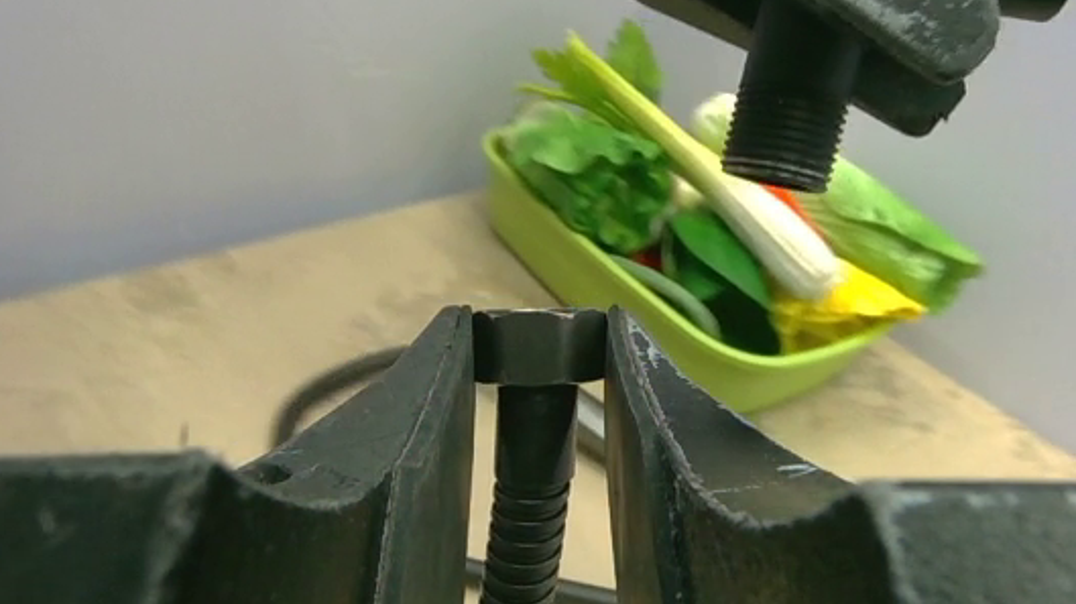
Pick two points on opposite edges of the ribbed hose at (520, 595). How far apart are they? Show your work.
Physical size ≈ 1.3 cm
Edge pixels: (482, 589), (552, 600)
Size in pixels = sqrt((552 - 482)^2 + (600 - 589)^2) = 71 px
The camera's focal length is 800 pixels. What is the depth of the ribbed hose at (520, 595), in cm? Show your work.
Distance = focal length * physical size / size in pixels = 800 * 1.3 / 71 = 14.6 cm
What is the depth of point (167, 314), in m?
0.53
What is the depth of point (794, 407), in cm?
64.0
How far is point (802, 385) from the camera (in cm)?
61.1
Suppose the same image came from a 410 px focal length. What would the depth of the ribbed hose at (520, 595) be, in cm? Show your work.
Distance = focal length * physical size / size in pixels = 410 * 1.3 / 71 = 7.5 cm
